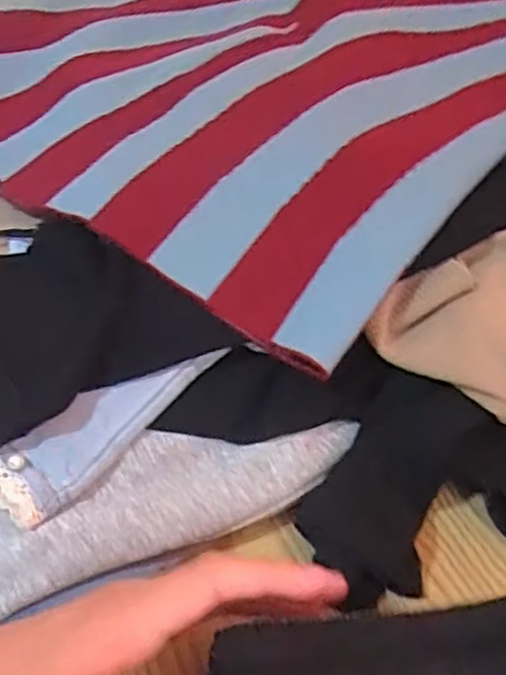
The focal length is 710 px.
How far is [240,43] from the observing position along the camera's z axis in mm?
530

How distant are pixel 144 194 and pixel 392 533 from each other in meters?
0.229

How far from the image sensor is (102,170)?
1.444 ft

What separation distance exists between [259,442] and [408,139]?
0.207 m

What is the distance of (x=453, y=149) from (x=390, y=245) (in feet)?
0.283

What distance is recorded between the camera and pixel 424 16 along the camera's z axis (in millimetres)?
545

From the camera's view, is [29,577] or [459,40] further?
[459,40]

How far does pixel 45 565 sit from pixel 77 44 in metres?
0.392

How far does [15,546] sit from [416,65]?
40.4 centimetres

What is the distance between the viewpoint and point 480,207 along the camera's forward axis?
409 mm

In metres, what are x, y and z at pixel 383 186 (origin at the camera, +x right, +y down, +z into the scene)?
(0.073, -0.084, 0.400)

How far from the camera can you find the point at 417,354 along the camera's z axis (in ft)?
1.211

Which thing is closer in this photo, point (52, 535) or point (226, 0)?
point (52, 535)

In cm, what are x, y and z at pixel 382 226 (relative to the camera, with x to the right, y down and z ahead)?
(7.1, -6.1, 39.4)

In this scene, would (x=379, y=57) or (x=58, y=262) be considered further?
(x=379, y=57)

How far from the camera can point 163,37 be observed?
56.4cm

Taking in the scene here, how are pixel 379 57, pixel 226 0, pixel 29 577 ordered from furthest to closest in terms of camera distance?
pixel 226 0 → pixel 379 57 → pixel 29 577

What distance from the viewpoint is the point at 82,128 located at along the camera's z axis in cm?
46.8

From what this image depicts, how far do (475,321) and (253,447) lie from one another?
0.135 metres

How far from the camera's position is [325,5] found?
1.829 ft

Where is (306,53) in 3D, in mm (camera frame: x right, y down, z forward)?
(37, -199, 506)

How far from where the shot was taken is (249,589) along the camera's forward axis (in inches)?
10.15

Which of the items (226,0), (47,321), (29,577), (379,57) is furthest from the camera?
(226,0)
